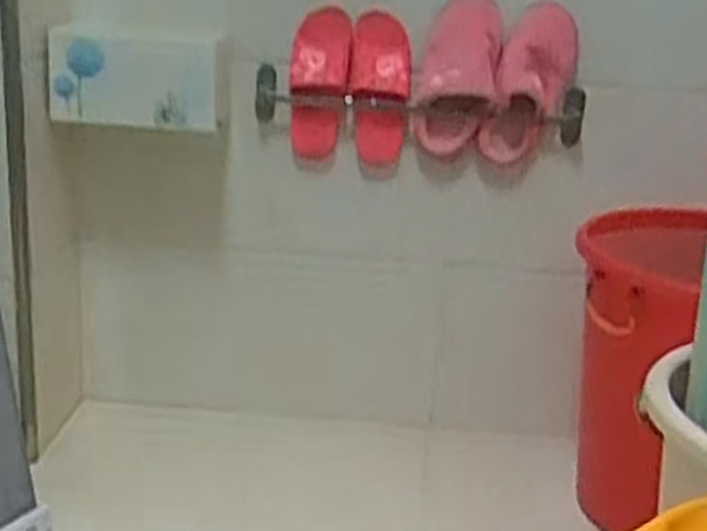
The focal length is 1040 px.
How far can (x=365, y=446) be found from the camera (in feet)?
5.052

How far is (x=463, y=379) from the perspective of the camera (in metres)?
1.577

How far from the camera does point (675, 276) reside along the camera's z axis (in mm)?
1199

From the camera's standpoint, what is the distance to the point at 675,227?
4.209ft

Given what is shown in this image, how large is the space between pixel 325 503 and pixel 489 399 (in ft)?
1.039

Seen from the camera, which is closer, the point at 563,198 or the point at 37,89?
the point at 37,89

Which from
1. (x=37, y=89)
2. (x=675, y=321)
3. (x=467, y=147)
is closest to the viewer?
(x=675, y=321)

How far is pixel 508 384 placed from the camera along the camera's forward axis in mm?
1603

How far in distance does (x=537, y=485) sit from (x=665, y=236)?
1.507 ft

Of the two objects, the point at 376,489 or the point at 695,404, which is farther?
the point at 376,489

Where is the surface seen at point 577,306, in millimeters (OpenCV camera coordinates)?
(347, 64, 1601)

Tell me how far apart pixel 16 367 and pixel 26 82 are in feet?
1.204

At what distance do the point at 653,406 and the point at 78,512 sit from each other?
2.753 ft

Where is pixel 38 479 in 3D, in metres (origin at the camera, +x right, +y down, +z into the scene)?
(-0.439, 0.298, 1.454)

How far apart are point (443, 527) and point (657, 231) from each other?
21.15 inches

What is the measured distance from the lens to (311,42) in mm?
1377

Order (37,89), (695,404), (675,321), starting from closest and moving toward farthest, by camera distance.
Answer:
(695,404) < (675,321) < (37,89)

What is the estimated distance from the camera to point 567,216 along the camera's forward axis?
1.547 m

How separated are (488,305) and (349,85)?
38.2 centimetres

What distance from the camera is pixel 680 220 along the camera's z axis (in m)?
1.297

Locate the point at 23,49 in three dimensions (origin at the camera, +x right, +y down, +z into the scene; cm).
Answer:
(-41.3, -27.1, 130.6)

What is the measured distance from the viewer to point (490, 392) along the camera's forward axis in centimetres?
161.9

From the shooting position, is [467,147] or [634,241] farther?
[467,147]
